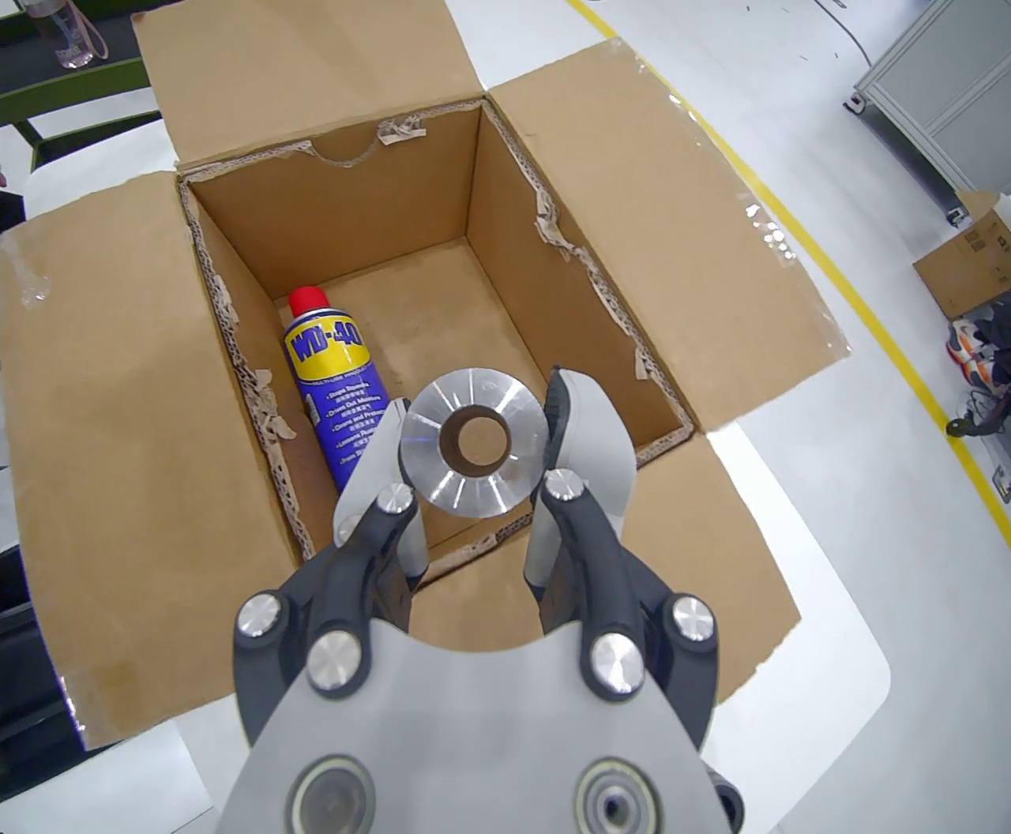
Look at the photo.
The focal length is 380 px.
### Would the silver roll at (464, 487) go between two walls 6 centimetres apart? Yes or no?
yes

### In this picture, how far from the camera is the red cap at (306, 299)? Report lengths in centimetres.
33.2 centimetres

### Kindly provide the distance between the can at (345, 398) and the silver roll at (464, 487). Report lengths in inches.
8.8 inches

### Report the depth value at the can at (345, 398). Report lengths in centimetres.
29.5 centimetres

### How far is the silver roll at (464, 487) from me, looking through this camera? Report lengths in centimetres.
10.1 centimetres

